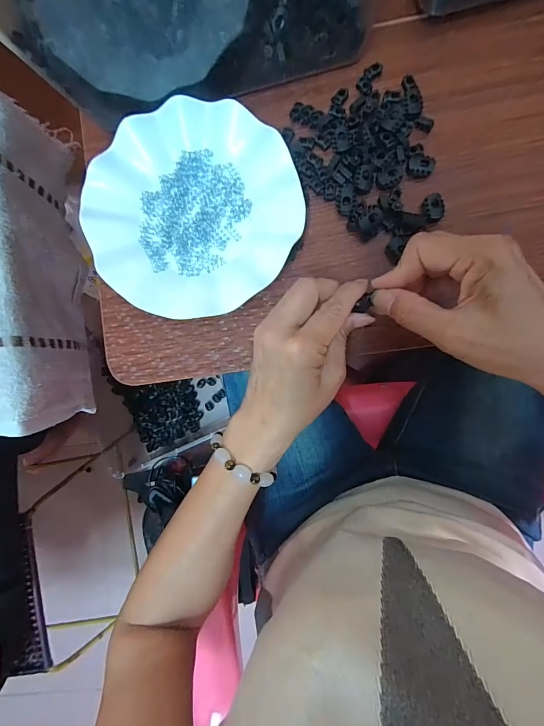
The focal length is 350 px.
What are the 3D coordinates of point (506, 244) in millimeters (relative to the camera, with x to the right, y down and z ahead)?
(131, -66, 194)

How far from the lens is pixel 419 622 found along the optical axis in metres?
0.208

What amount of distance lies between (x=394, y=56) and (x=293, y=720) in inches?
19.08

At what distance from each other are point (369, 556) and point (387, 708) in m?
0.091

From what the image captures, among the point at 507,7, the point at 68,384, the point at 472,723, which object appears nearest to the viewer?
the point at 472,723

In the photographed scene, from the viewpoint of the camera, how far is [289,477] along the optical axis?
1.358 feet

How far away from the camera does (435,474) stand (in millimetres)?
425

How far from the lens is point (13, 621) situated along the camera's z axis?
481 mm

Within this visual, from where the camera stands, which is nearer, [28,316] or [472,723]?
[472,723]

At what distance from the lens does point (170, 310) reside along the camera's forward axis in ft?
0.975

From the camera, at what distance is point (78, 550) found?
0.799 meters

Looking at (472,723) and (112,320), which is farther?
(112,320)

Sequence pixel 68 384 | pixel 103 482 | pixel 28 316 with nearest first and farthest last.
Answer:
pixel 28 316, pixel 68 384, pixel 103 482

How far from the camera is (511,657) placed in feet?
0.615

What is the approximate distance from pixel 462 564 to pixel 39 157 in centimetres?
60.8

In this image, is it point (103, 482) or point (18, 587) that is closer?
point (18, 587)

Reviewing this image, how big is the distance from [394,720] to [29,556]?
54.8cm

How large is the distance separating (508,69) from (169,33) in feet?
0.935

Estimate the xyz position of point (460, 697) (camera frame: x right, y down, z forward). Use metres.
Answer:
(0.094, 0.166, 0.173)

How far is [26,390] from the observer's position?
0.364 meters

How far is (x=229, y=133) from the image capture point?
0.992 ft

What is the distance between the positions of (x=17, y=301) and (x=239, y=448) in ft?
0.981

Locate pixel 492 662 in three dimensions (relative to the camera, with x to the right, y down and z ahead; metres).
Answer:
(0.118, 0.160, 0.186)
